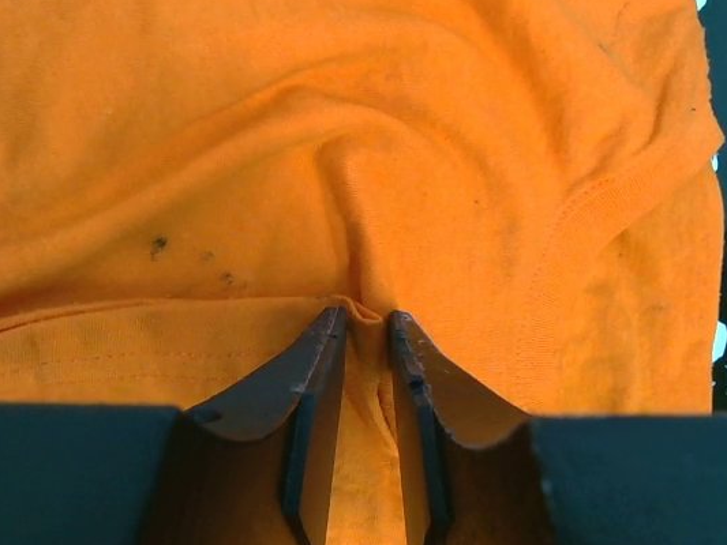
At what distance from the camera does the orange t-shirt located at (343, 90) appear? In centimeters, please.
Approximately 14.9 cm
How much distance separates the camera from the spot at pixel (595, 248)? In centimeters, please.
Approximately 18.8 cm
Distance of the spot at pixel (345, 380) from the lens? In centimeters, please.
Approximately 15.2 cm
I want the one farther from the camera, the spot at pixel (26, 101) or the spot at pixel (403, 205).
The spot at pixel (403, 205)
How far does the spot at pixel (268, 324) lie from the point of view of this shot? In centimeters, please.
Approximately 14.4 cm
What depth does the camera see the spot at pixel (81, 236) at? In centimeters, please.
Approximately 12.4 cm
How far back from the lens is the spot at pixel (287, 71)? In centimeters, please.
Approximately 14.1 cm
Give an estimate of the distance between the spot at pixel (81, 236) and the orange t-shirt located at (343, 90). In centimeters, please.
Approximately 7.8 cm
